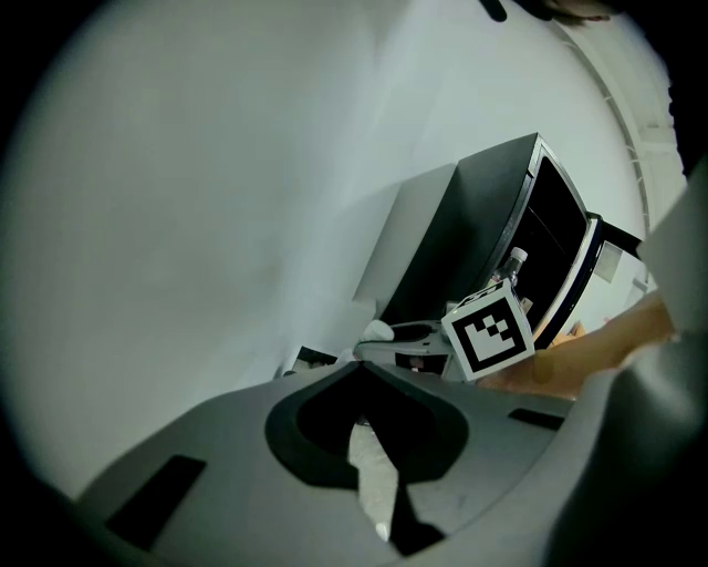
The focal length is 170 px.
Query: Does pixel (483, 310) or the black box-shaped container at (486, 217) sit farther from the camera? Reply in plain English.
Result: Between pixel (483, 310) and the black box-shaped container at (486, 217), the more distant from the lens is the black box-shaped container at (486, 217).
Query: Let me know the depth of pixel (368, 212). Reply in plain English.
Result: The distance from the camera to pixel (368, 212) is 512mm.
Query: the depth at pixel (412, 212)? Reply in plain English.
Result: Pixel (412, 212) sits 573mm from the camera.
Query: Need depth of pixel (288, 137) from the camera. Reply in plain English.
Result: The distance between the lens and pixel (288, 137) is 113mm.
Query: Give me the depth of pixel (385, 377). Reply in plain English.
Result: Along the camera's viewing axis, pixel (385, 377) is 83mm out.
Query: Could you estimate how far pixel (426, 169) is from the camera? Reply in plain English.
Result: Looking through the camera, pixel (426, 169) is about 508mm away.
Query: i need the depth for pixel (298, 146)
Reply in plain English.
Result: The camera sees pixel (298, 146) at a depth of 134mm.
